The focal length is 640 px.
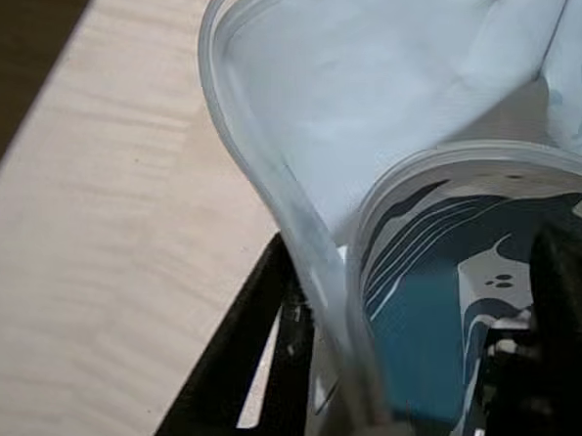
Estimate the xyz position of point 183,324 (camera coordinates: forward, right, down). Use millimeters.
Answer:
(298, -48, 49)

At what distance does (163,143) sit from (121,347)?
0.339ft

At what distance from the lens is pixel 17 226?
319 mm

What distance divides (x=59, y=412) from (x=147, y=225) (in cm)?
9.2

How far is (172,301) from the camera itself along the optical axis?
0.991ft

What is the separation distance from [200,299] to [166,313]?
0.02 m

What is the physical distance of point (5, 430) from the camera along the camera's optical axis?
0.931ft

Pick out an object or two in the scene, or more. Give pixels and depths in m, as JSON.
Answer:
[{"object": "table", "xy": [71, 223], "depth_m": 0.319}]

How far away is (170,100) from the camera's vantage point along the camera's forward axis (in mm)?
342

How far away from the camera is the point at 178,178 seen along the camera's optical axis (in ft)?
1.07

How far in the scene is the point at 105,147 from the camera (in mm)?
333

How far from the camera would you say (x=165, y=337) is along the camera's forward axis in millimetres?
296

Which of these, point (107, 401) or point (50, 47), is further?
point (50, 47)

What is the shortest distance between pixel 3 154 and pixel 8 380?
0.364 feet

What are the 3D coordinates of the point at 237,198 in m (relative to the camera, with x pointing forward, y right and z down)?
(0.321, -0.025, -0.009)

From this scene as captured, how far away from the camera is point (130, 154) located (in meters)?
0.33
